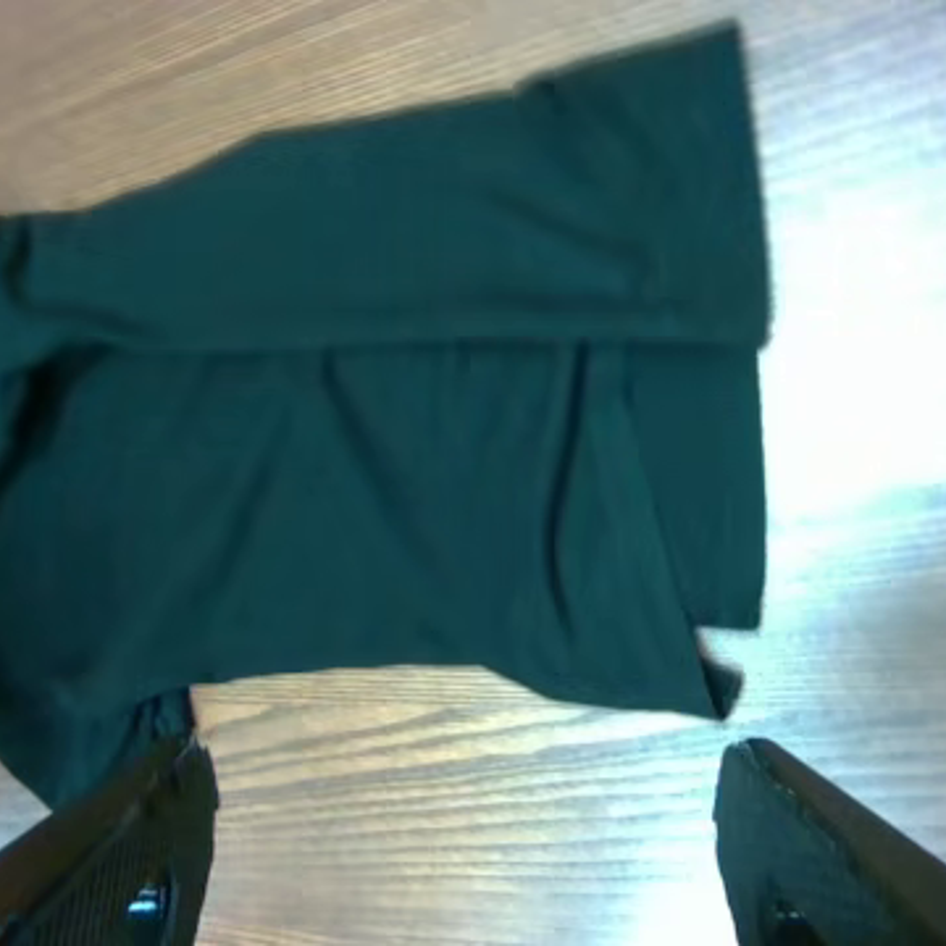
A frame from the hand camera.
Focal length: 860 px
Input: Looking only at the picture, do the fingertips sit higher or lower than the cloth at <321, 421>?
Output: Lower.
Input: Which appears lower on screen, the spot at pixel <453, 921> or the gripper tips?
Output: The spot at pixel <453, 921>.
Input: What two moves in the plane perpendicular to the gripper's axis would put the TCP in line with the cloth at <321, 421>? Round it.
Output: 8 cm left / 9 cm down.
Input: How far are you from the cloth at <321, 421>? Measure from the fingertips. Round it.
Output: 36 cm.
